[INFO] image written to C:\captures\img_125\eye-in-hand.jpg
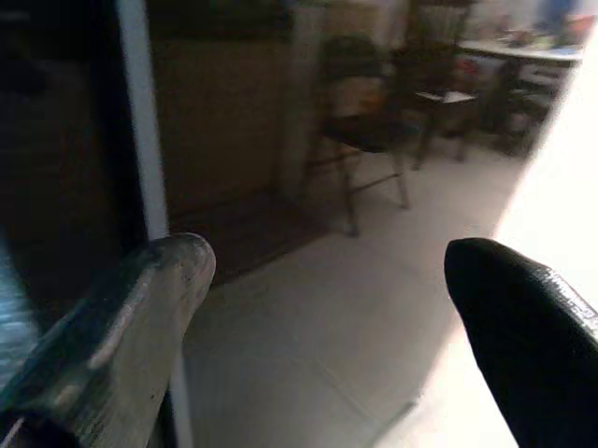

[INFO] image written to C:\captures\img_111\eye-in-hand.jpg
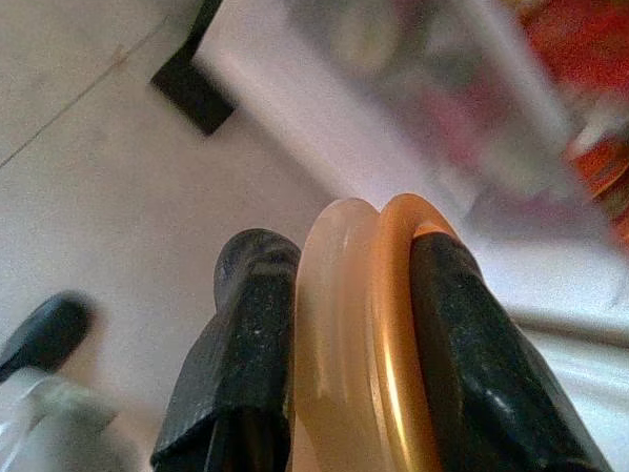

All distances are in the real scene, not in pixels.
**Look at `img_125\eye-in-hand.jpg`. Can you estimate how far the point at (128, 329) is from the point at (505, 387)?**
Roughly 72 mm in a straight line.

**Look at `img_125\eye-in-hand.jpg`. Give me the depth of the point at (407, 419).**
Maybe 845 mm.

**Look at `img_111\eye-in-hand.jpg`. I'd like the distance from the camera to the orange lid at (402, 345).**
Depth: 68 mm.

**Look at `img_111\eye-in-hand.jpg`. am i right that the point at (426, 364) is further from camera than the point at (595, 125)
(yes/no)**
No

